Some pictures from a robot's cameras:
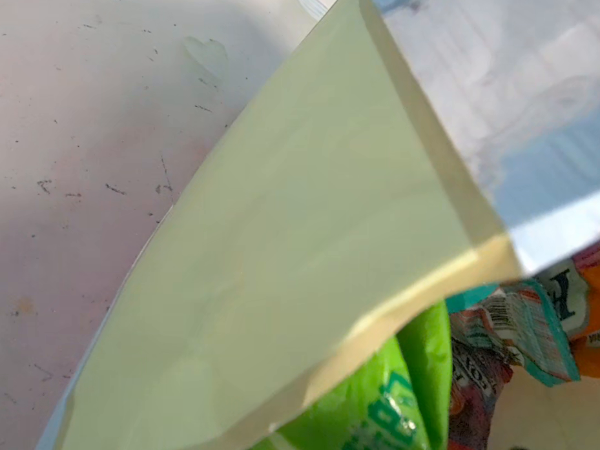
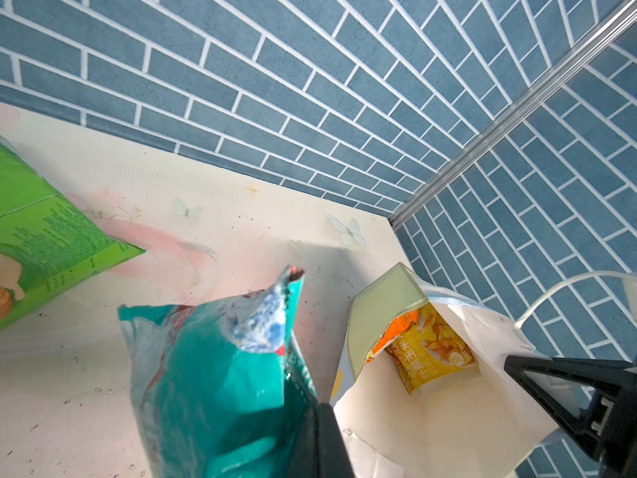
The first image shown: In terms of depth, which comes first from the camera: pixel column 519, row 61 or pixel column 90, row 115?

Pixel column 519, row 61.

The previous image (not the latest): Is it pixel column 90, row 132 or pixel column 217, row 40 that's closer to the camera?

Pixel column 90, row 132 is nearer.

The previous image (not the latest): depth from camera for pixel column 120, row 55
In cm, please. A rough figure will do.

27 cm or so.

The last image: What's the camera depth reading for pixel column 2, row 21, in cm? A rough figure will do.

Somewhere near 30 cm.

